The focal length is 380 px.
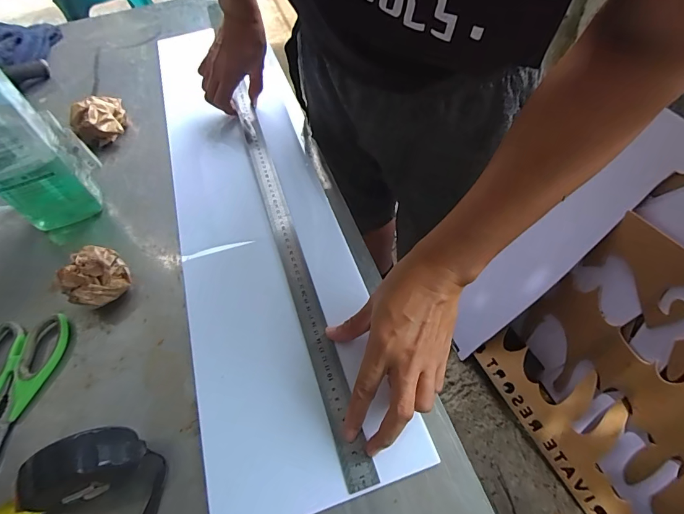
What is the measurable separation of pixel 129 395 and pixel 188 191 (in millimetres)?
284

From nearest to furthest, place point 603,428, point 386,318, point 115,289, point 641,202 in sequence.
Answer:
point 386,318 → point 115,289 → point 641,202 → point 603,428

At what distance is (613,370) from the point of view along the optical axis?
3.019 ft

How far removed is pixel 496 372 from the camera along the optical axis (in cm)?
108.1

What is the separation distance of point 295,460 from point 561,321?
923 mm

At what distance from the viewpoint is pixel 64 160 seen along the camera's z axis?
0.473m

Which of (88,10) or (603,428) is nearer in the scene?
(603,428)

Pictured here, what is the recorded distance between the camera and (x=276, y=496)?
32.6 centimetres

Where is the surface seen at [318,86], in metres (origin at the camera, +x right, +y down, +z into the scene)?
(-0.034, -0.241, 0.537)

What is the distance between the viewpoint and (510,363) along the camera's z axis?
41.95 inches

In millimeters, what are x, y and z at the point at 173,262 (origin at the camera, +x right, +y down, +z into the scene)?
(-213, 7, 480)

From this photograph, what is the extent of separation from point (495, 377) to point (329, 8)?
1.057 meters

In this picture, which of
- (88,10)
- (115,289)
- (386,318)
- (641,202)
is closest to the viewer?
(386,318)

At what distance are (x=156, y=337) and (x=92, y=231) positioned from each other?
217 millimetres

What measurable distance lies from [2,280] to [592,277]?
1.141 meters

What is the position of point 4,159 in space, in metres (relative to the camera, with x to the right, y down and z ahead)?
(-0.391, -0.113, 0.438)

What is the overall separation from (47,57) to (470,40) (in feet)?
3.020

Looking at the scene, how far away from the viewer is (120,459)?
311mm

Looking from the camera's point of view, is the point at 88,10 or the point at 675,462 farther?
the point at 88,10

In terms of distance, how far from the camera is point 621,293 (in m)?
0.867

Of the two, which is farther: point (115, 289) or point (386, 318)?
point (115, 289)

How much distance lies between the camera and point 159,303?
450mm

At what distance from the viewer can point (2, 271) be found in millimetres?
510
